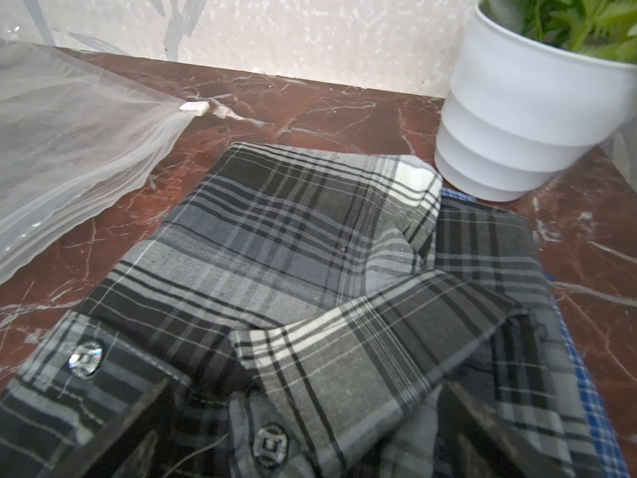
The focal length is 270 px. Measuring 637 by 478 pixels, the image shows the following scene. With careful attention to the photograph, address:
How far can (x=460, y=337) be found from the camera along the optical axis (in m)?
0.122

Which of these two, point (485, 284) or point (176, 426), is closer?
point (176, 426)

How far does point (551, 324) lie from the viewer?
0.133 metres

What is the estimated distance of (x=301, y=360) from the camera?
0.374 ft

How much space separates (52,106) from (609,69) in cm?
47.9

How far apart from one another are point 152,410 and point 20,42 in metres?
0.586

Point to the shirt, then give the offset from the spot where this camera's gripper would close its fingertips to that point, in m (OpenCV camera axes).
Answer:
[302, 248], offset (-0.006, -0.046, 0.065)

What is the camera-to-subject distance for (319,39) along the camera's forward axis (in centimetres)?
37.1

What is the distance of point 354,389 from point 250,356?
0.044m

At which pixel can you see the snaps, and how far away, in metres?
(84, 359), 0.106 metres

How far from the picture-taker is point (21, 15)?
0.389 metres

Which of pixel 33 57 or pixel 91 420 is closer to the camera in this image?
pixel 91 420

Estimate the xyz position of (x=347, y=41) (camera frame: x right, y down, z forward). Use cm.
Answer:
(3.8, -25.1, 36.9)

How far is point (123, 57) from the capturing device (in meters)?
0.384

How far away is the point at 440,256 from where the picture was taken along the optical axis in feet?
0.563

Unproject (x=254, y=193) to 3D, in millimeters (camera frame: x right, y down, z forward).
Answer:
(-43, -28, 176)

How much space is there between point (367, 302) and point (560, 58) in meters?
0.169

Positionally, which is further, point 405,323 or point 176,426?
point 405,323

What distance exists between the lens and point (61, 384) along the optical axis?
4.00 inches
